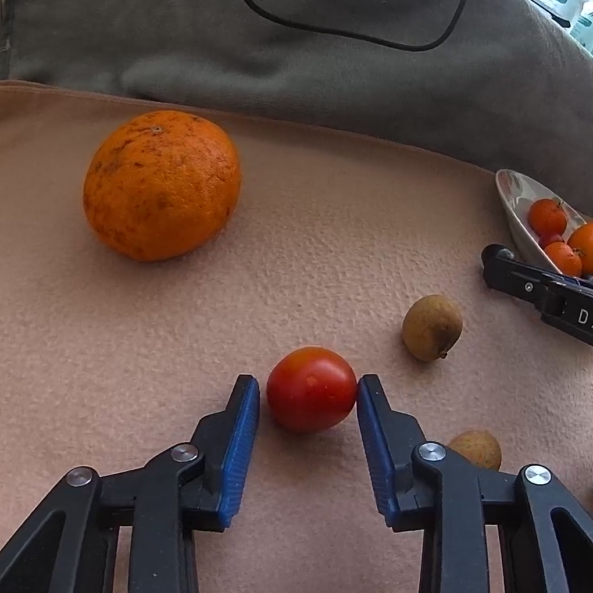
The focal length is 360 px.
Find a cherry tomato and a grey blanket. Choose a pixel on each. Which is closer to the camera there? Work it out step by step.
Cherry tomato: at (313, 385), depth ≈ 10.7 cm
Grey blanket: at (342, 20), depth ≈ 18.8 cm
Comparison: 10.7 < 18.8
Closer to the camera: cherry tomato
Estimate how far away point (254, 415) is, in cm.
10.2
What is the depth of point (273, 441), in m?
0.116
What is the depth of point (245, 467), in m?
0.085
